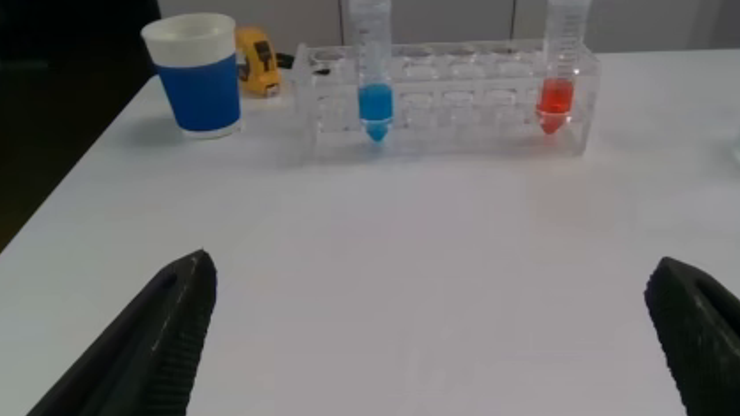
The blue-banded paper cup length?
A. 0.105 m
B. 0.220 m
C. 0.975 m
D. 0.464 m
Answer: A.
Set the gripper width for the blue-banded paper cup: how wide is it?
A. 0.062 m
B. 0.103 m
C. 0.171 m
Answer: A.
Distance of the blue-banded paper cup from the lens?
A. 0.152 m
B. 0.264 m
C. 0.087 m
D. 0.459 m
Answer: D.
